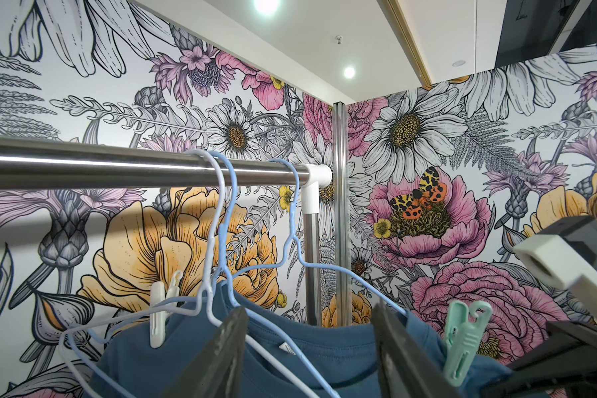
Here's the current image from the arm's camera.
If x increases rightward in the image, is the image x of the pale clothespin @ (160, 326) minus the image x of the mint green clothespin @ (462, 332) positive or negative? Answer: Negative.
In a re-render with exponential distance fog, which would show stronger contrast, the pale clothespin @ (160, 326) or the mint green clothespin @ (462, 332)? Answer: The mint green clothespin.
Filling the blank in 'the pale clothespin @ (160, 326) is to the ___ of the mint green clothespin @ (462, 332)', which word makes it true, left or right? Answer: Left.
If the arm drove the camera straight at either of the pale clothespin @ (160, 326) or the mint green clothespin @ (462, 332) at the same speed, which would leave more time to stop before impact? Answer: The pale clothespin.
